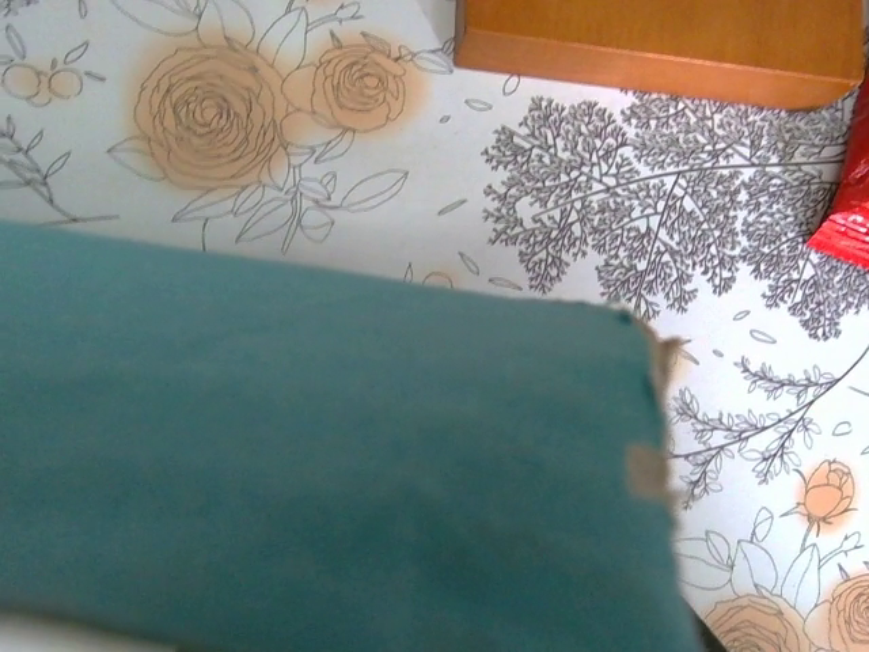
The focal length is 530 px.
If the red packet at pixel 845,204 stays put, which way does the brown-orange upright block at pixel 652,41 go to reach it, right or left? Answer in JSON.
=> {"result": "right"}
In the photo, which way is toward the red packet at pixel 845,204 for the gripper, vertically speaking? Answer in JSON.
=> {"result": "up"}
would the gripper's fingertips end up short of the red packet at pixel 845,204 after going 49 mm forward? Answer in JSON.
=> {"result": true}
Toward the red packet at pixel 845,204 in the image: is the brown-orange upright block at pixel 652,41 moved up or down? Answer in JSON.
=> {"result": "down"}
